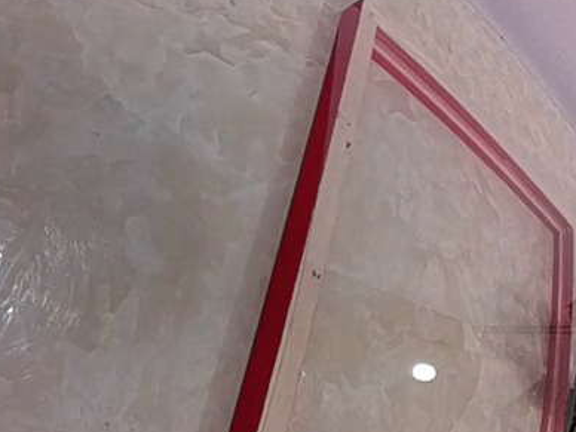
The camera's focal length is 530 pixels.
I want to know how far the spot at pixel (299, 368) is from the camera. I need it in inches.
I'd estimate 9 inches.
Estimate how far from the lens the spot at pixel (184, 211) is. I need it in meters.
About 0.23 meters.
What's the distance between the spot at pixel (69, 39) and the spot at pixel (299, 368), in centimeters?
About 18 centimeters.
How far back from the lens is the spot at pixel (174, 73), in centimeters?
Roughly 24 centimeters.
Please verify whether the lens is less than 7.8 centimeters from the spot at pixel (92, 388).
No.
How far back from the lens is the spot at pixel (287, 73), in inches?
Its depth is about 11 inches.
